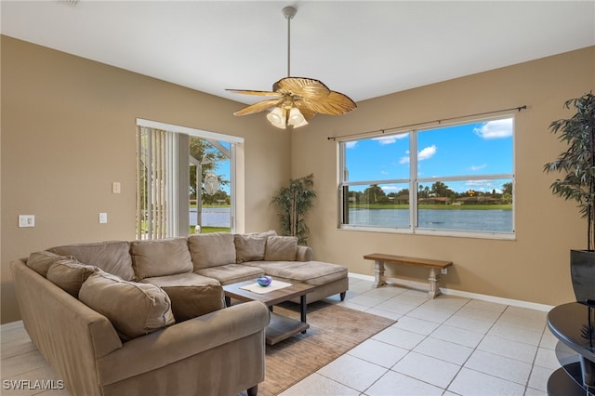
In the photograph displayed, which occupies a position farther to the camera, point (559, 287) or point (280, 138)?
point (280, 138)

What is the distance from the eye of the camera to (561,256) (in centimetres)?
360

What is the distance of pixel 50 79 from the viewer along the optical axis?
11.3 feet

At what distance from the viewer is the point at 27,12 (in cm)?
278

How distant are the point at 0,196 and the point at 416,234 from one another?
491 centimetres

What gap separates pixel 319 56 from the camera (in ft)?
11.9

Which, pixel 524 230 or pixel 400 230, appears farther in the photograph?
pixel 400 230

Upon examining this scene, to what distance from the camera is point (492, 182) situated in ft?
13.8

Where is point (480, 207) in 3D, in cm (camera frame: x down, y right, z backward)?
(13, 244, -429)

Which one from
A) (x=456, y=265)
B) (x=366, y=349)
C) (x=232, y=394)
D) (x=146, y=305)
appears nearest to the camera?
(x=146, y=305)

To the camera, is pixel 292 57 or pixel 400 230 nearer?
pixel 292 57

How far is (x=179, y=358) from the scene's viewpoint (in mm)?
1648

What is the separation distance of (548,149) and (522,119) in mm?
465

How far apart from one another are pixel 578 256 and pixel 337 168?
11.1 ft

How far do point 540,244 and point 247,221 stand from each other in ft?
13.3

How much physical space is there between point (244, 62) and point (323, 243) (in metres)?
3.28

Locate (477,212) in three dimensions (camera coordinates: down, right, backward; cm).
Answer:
(19, 241, -431)

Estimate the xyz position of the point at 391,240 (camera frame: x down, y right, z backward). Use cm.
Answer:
(65, 145, -492)

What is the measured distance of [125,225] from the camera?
403 cm

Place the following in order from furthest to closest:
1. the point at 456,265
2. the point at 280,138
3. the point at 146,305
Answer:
the point at 280,138
the point at 456,265
the point at 146,305

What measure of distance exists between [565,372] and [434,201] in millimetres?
2769

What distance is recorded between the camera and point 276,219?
5.97 meters

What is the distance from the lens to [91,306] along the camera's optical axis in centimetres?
168
